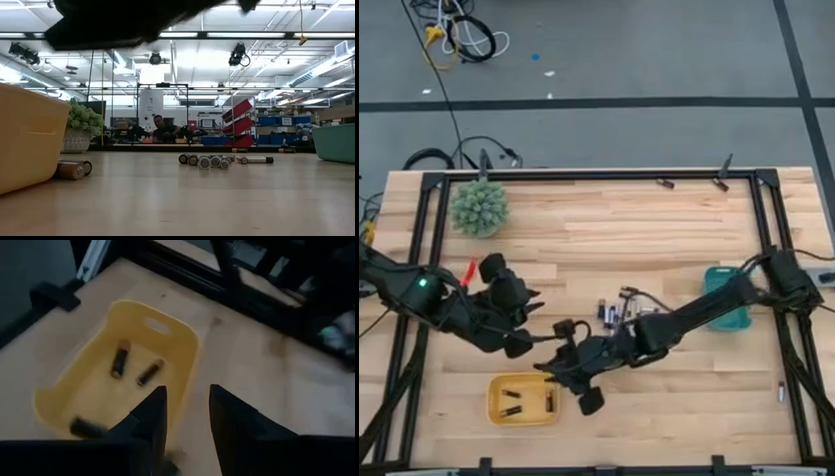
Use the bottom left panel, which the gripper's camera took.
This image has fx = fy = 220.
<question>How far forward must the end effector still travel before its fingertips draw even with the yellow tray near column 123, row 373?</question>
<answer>About 4.6 inches, forward only.</answer>
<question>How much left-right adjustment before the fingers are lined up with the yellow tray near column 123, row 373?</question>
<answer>My estimate is 2.1 inches to the left.</answer>
